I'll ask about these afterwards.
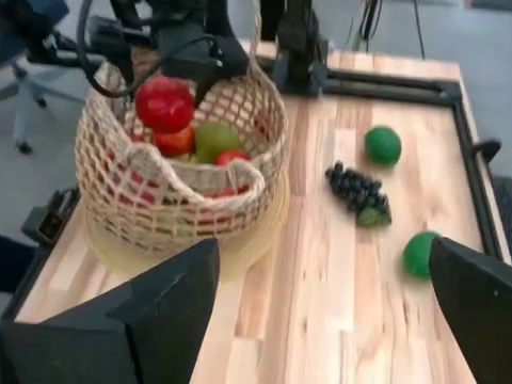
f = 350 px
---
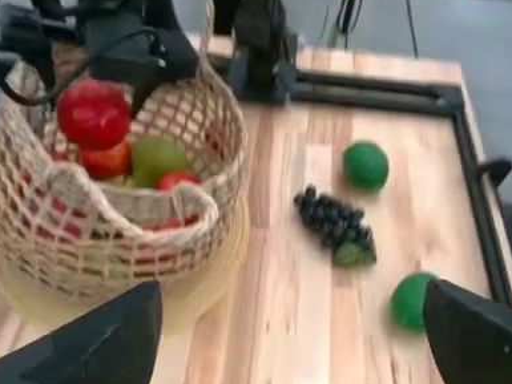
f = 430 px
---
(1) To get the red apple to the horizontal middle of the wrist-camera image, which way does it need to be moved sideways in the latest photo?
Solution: right
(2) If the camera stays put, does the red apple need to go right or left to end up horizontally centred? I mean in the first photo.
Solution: right
